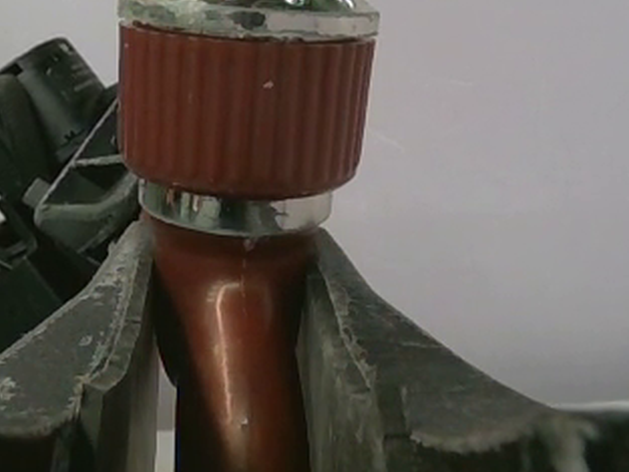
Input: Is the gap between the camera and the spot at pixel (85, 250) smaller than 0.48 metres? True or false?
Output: true
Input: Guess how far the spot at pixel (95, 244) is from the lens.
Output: 251 millimetres
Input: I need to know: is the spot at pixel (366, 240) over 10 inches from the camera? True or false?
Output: true
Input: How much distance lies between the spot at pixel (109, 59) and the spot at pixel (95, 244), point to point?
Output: 493 millimetres
